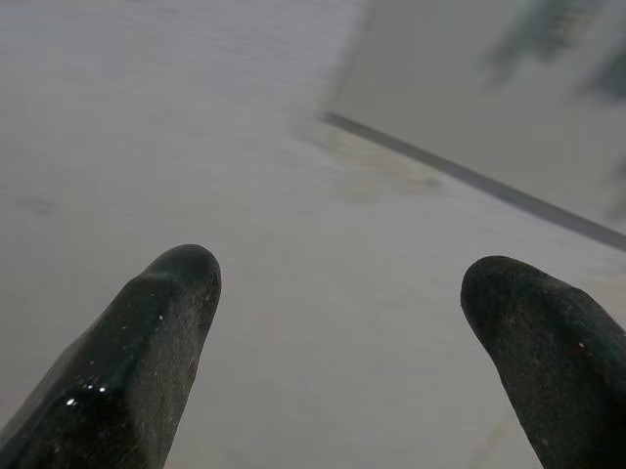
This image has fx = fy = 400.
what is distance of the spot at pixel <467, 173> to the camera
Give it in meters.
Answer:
~0.298 m
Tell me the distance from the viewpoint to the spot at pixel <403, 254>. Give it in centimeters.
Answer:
~33.4 cm
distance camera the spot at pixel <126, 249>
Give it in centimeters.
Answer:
~35.9 cm
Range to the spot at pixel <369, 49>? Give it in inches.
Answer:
~10.6 in
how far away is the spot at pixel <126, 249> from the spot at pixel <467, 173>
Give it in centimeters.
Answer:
~29.8 cm
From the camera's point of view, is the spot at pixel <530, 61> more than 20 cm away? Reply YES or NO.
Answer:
YES
